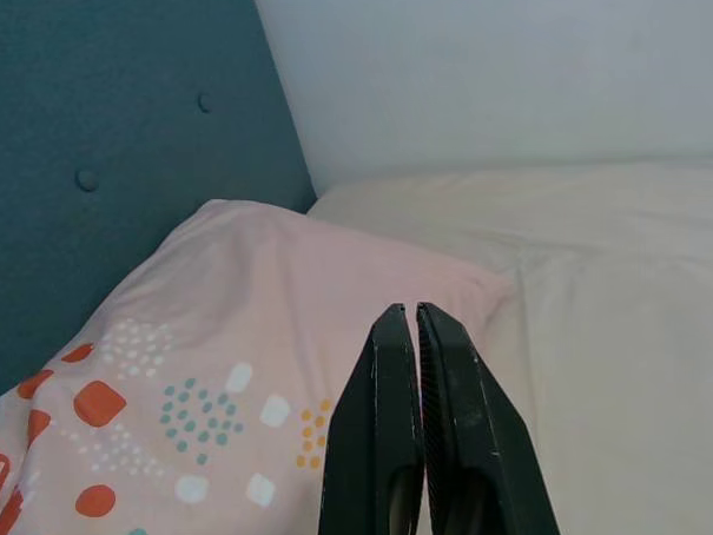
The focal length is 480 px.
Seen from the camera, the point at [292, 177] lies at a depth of 865 millimeters.
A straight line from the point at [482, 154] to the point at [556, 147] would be 121 millimeters long.
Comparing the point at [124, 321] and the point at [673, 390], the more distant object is the point at [673, 390].
